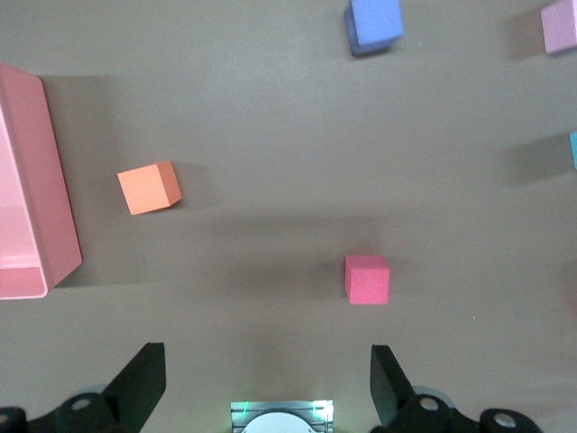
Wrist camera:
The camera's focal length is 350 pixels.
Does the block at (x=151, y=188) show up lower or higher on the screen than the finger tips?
Higher

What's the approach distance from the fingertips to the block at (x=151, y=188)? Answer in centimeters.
34.0 centimeters

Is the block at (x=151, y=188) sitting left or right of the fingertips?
Left

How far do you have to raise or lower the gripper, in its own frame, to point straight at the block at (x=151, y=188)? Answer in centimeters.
Up 7.7 centimeters

